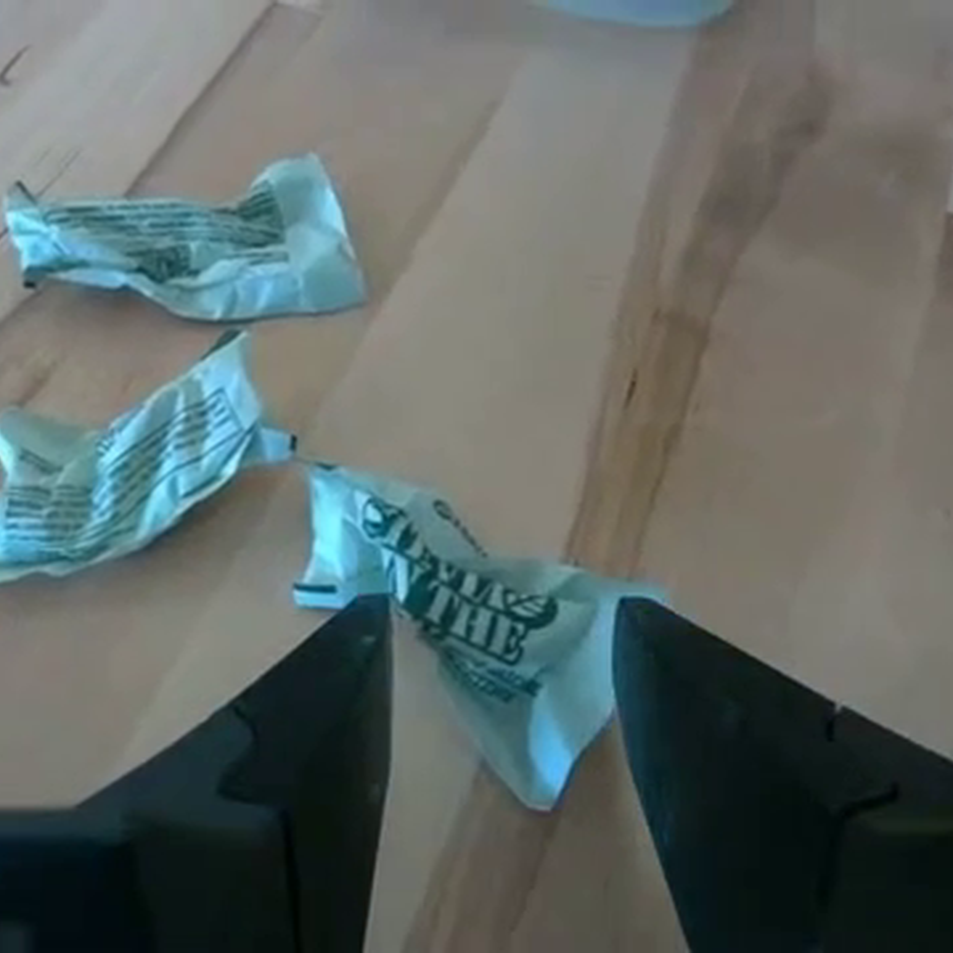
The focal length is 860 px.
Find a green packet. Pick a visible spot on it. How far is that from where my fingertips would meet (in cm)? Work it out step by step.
Where the fingertips would meet: pixel (508, 634), depth: about 11.0 cm
Green packet: pixel (242, 260), depth: about 14.5 cm
Ahead = object depth - fingertip depth = 14.5 - 11.0 = 3.5 cm
Right of the fingertips: about -4.2 cm
Down from the fingertips: about -5.7 cm
Distance = sqrt(ahead^2 + right^2 + down^2) = sqrt(3.5^2 + (-4.2)^2 + (-5.7)^2) = 7.9 cm
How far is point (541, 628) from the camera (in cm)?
11.3
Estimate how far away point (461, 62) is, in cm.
17.5
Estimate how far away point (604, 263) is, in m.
0.153
